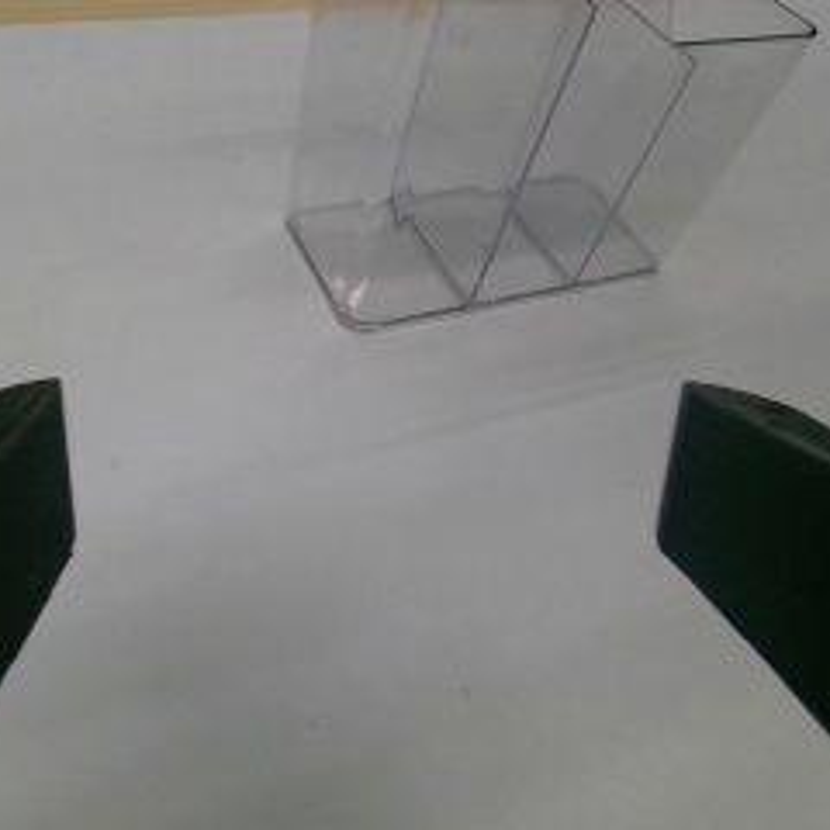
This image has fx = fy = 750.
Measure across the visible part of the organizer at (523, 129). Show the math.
Actual size ≈ 13.2 cm
Edge pixels: (295, 164), (724, 164)
Apparent size = 724 - 295 = 429 px
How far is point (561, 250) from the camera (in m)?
0.236
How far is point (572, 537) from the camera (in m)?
0.196
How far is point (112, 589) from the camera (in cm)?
16.9
